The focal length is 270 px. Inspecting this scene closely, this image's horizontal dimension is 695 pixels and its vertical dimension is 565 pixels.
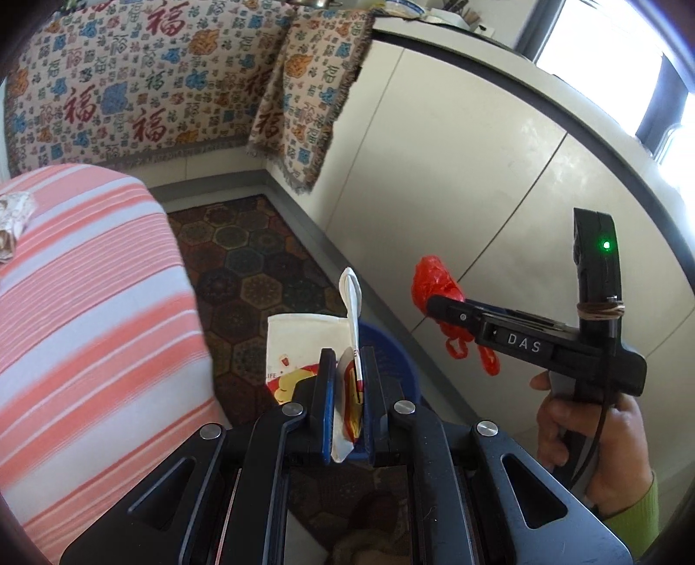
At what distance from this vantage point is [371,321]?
0.828m

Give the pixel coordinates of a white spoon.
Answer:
[352,296]

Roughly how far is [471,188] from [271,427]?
0.535m

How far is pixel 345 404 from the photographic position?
99 millimetres

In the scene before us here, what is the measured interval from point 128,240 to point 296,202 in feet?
2.736

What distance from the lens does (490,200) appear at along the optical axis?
1.451 ft

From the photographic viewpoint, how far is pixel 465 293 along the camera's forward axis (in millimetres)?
546

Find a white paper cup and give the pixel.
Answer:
(300, 347)

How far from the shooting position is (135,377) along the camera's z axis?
0.121 meters

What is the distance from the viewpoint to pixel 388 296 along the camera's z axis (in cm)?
72.6

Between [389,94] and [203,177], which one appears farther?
[203,177]

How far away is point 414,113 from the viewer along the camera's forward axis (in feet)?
1.606

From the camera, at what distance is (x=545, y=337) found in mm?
112

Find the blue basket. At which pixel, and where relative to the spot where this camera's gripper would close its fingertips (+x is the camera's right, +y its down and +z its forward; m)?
(391, 352), offset (0.084, 0.085, 0.350)

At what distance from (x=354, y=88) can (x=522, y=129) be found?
0.451 metres

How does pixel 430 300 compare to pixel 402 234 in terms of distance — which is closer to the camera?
pixel 430 300

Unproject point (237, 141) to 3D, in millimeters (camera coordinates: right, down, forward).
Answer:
(-397, -538, 822)

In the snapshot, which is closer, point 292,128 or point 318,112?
point 318,112

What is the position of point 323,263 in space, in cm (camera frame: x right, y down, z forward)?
(-7.7, -8.4, 92.5)

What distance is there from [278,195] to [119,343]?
3.344ft
